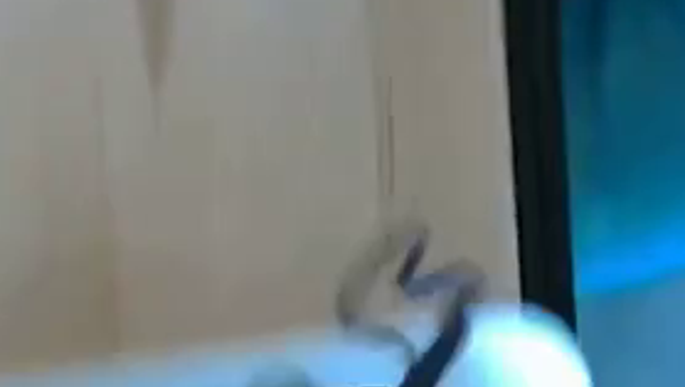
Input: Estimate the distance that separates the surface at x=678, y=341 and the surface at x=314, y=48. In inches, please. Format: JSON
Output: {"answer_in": 36.5}
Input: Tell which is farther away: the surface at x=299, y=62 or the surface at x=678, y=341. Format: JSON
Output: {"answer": "surface at x=678, y=341"}
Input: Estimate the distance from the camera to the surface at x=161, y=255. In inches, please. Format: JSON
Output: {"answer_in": 9.7}
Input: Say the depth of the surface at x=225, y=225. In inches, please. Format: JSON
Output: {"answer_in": 10.0}
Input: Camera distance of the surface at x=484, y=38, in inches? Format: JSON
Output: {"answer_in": 11.5}
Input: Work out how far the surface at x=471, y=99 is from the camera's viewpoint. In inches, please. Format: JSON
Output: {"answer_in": 11.3}
